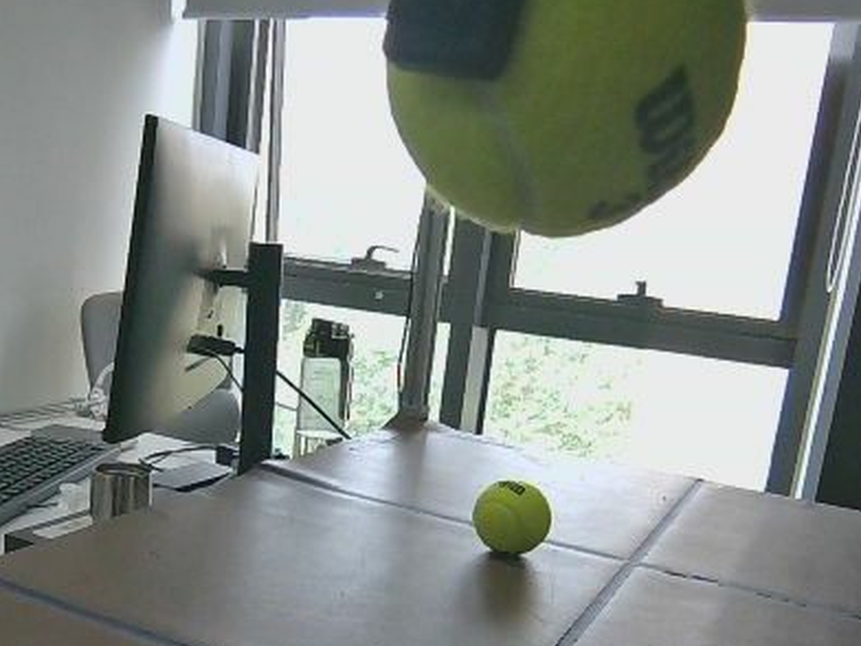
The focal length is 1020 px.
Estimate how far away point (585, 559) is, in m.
0.909
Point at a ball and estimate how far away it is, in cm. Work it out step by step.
Pixel: (510, 510)
Endpoints: (473, 516), (550, 516)
Span in the image = 550 - 473 = 77 px
Physical span: about 6.5 cm
Distance from the camera = focal length * physical span / span in the image = 1020 * 6.5 / 77 = 86.1 cm
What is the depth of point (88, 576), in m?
0.753
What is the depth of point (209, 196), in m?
1.171
